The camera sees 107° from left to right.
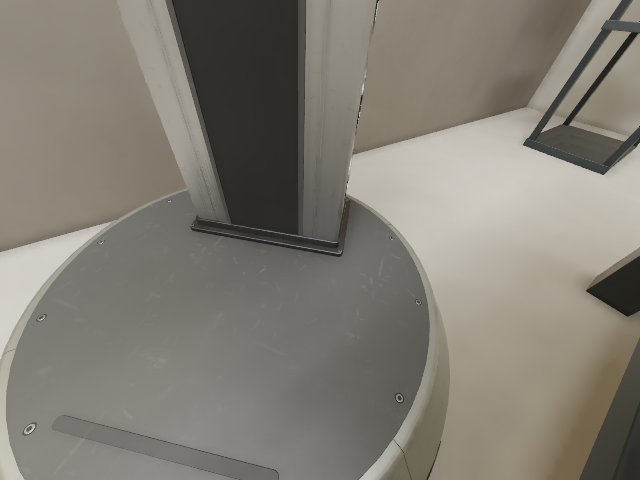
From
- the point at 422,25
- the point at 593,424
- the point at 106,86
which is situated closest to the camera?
the point at 593,424

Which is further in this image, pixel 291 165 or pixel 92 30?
pixel 92 30

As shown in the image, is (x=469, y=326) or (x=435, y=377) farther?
(x=469, y=326)

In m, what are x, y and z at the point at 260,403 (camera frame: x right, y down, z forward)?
(-0.053, 0.145, 0.211)

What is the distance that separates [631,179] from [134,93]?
2.026 m

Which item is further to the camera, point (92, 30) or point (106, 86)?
point (106, 86)

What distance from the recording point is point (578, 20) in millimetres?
1582

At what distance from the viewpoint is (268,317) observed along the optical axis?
268 mm

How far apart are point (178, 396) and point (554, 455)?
59.2 cm

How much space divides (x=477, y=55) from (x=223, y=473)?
1.757 meters

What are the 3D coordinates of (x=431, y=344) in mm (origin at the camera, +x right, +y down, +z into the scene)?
(121, 114, 259)

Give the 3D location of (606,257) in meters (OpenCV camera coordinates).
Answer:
(0.897, 0.055, 0.745)

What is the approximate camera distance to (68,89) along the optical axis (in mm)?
514

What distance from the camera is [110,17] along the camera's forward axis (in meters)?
0.487

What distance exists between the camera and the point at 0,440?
0.606ft

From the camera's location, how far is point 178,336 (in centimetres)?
24.7

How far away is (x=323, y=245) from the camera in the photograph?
0.339 m

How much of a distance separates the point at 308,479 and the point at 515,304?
2.156ft

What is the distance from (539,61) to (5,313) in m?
2.793

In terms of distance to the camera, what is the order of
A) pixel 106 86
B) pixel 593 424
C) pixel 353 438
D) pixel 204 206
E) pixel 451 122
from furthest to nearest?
1. pixel 451 122
2. pixel 106 86
3. pixel 593 424
4. pixel 204 206
5. pixel 353 438

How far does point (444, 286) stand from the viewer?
0.627 metres

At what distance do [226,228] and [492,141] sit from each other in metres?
1.627

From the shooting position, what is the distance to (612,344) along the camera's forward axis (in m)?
0.542
